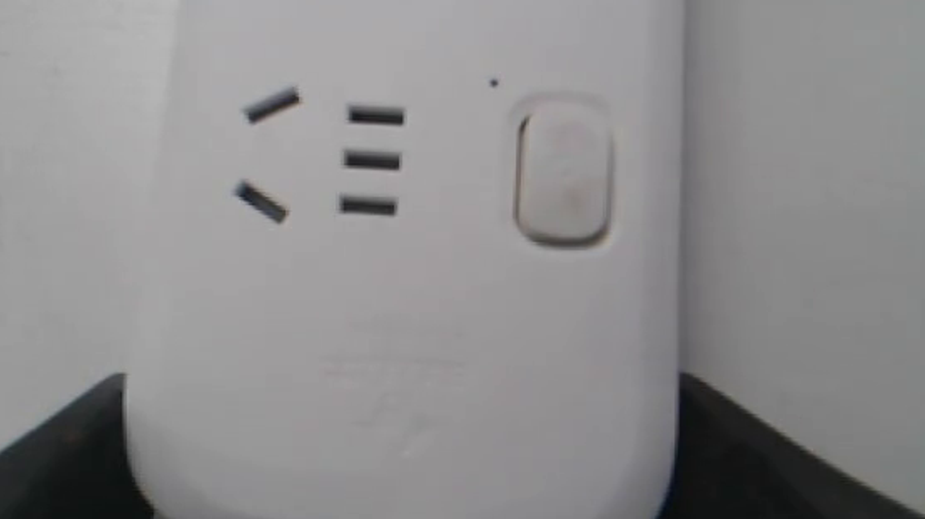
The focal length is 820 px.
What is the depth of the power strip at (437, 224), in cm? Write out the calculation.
True span ≈ 6.8 cm
Edges: (152, 220), (676, 229)
Apparent span = √((676 − 152)² + (229 − 220)²) = 524 px
Distance from the camera = focal length × true span ÷ apparent span = 820 × 6.8 ÷ 524 = 10.6 cm
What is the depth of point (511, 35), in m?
0.110
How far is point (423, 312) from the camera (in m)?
0.102
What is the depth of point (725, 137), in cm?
14.0
